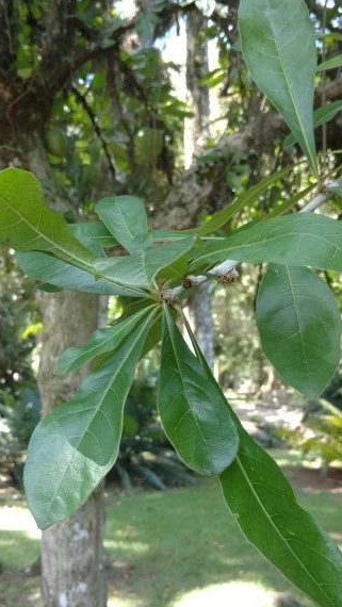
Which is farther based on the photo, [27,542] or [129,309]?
[27,542]

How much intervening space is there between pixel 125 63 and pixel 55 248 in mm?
2437

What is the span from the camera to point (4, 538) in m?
6.09

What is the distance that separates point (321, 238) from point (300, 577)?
317 millimetres

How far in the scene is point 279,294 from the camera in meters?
0.76

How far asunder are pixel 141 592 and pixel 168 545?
1006 millimetres

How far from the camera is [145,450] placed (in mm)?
8592

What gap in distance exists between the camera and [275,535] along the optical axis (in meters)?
0.68

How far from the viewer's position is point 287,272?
0.76 m

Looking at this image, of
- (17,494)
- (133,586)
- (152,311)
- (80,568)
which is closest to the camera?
(152,311)

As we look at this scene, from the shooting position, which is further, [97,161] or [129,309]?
[97,161]

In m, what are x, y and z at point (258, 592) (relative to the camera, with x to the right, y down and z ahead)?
(0.60, 1.98, 4.88)

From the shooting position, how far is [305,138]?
82cm

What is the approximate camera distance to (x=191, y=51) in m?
3.90

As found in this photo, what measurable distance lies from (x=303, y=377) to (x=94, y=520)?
188 cm

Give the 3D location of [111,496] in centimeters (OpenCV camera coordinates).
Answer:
(-63, 204, 757)

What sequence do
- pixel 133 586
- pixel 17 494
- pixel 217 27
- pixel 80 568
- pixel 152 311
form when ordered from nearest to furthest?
1. pixel 152 311
2. pixel 80 568
3. pixel 217 27
4. pixel 133 586
5. pixel 17 494

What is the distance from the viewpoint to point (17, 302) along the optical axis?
467 centimetres

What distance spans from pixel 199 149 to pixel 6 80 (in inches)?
82.4

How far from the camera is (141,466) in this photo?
8289mm

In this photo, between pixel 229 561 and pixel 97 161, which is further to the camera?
pixel 229 561

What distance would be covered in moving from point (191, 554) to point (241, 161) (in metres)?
3.89

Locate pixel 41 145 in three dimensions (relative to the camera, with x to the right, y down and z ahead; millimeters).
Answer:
(-472, -574, 2661)
